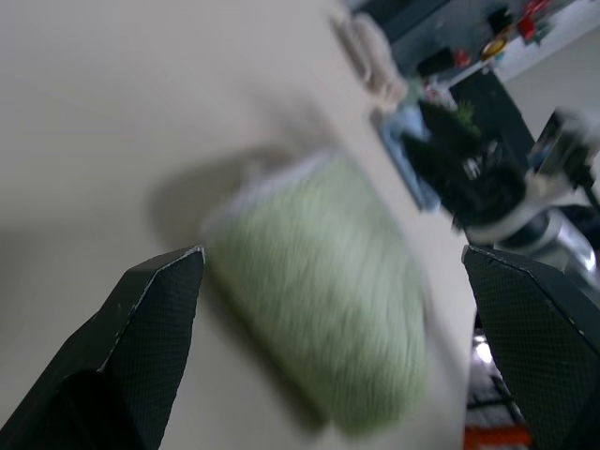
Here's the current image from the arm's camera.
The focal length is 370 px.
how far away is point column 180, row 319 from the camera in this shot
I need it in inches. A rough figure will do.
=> 3 in.
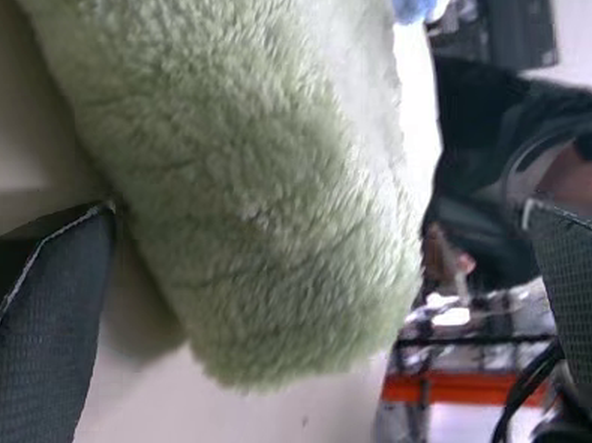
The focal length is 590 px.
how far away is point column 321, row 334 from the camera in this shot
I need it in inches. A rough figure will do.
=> 4 in.
